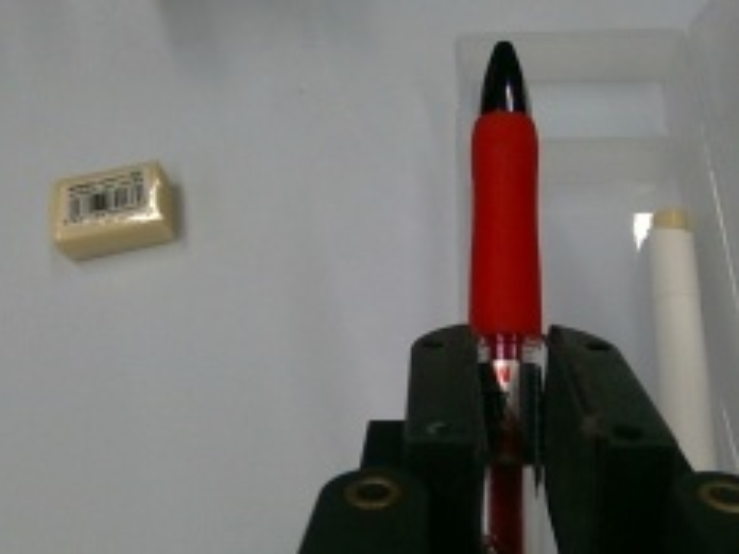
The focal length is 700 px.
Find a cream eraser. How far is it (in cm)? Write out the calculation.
Position in the image: (113, 211)
Endpoints: (52, 223), (171, 199)
Apparent size = √((171 - 52)² + (223 - 199)²) = 121 px
Physical size ≈ 3.4 cm
Distance = focal length × physical size / apparent size = 700 × 3.4 / 121 = 19.7 cm
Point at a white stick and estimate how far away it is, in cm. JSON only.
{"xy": [680, 342], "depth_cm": 17.9}
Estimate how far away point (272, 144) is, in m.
0.23
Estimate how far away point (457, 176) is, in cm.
21.8
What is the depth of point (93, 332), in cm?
20.1
